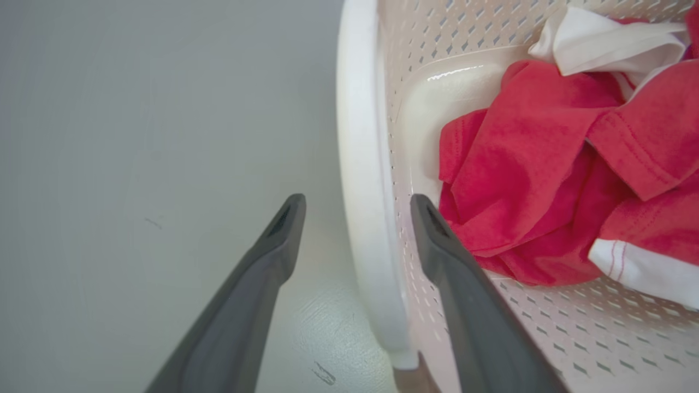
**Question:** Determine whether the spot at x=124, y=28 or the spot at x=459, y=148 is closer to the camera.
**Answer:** the spot at x=459, y=148

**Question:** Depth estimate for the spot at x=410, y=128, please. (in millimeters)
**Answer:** approximately 204 mm

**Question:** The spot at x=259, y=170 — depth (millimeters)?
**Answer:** approximately 227 mm

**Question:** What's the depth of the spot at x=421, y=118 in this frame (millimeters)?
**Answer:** approximately 202 mm

